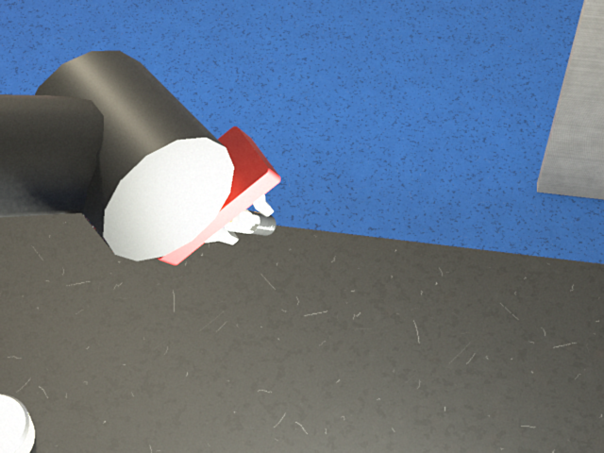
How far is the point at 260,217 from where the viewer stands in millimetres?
814

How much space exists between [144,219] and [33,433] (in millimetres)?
601

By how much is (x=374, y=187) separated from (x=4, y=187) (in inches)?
72.86

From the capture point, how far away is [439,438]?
110.0 centimetres

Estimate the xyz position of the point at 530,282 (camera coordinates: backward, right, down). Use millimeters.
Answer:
(-1241, 280, 69)

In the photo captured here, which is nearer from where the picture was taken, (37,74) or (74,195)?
(74,195)

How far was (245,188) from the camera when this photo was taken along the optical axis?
697 mm

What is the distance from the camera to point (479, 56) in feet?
8.721

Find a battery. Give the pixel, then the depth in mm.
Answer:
(252, 223), 800 mm

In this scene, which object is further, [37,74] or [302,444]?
[37,74]

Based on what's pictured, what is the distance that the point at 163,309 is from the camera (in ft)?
3.981

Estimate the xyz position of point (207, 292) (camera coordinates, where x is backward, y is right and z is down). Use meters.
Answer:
(-1.230, -0.115, 0.080)

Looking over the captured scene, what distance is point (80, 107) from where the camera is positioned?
0.560 m

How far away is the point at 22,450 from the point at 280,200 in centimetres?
131.2

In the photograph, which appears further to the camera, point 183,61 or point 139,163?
point 183,61

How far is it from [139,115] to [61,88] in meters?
0.055

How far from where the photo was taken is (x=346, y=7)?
2.795m

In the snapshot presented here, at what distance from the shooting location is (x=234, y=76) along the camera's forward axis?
2602 mm
